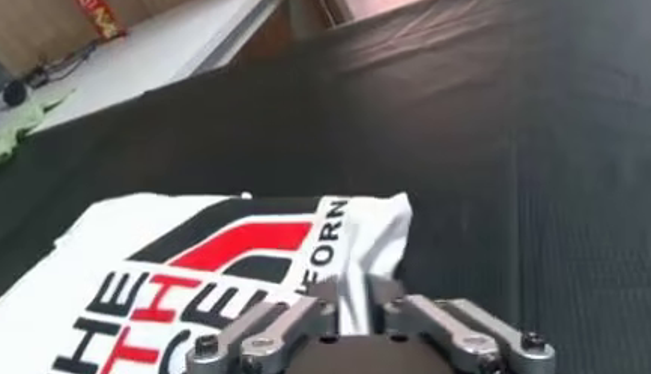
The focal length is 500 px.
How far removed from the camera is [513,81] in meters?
0.324

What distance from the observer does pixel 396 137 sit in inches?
13.35

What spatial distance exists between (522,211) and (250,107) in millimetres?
330

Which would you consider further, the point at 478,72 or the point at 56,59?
the point at 56,59

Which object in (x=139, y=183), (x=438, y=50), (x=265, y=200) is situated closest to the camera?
(x=265, y=200)

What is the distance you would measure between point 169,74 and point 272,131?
415 mm

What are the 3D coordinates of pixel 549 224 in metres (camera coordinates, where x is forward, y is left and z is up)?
(0.228, -0.104, -0.017)

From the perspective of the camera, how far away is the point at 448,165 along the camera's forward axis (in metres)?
0.292

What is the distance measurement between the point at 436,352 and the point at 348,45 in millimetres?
400

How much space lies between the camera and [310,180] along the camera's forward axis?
34.8 cm

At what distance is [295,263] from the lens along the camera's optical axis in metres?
0.275

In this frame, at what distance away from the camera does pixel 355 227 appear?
26.5 cm

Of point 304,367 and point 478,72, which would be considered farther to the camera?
point 478,72

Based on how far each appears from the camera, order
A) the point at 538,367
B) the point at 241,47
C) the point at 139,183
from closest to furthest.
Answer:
1. the point at 538,367
2. the point at 139,183
3. the point at 241,47

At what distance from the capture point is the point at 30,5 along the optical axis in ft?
4.929

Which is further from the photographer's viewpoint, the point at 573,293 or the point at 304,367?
the point at 573,293

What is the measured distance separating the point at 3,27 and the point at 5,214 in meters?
1.169

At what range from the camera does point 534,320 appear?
19.7 cm

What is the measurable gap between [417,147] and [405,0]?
291.6 cm

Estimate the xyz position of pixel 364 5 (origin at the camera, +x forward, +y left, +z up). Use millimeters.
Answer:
(3243, -260, 1207)

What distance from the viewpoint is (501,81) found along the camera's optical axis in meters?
0.329

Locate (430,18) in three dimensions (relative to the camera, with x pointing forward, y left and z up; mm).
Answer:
(460, -99, 159)

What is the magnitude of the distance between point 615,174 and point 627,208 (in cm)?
2.2
